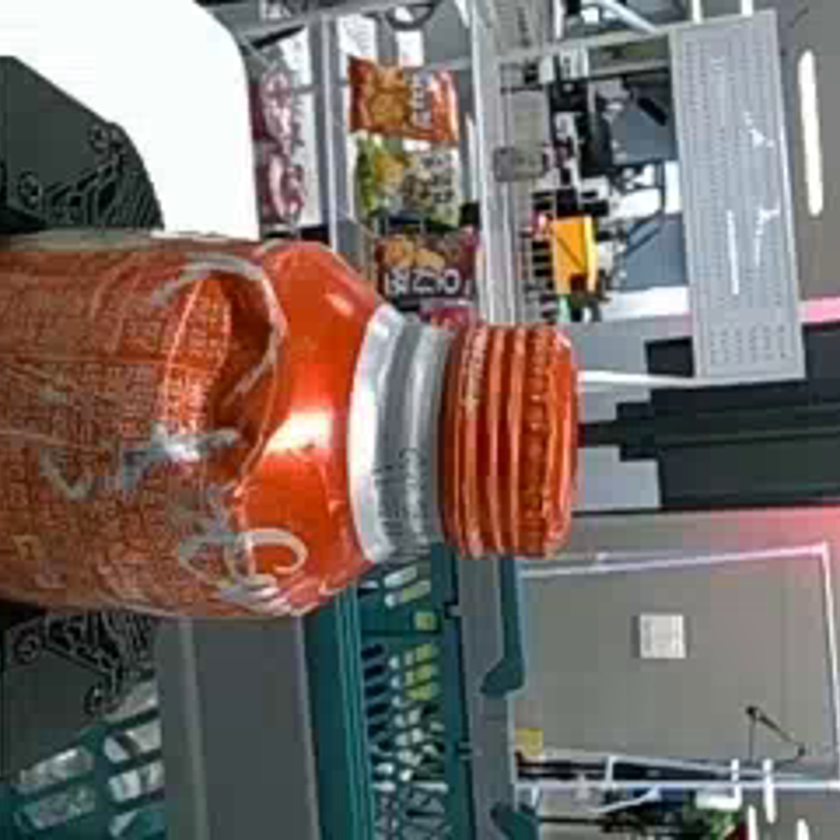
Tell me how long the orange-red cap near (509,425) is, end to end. 0.038 m
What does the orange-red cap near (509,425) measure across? 0.022 m
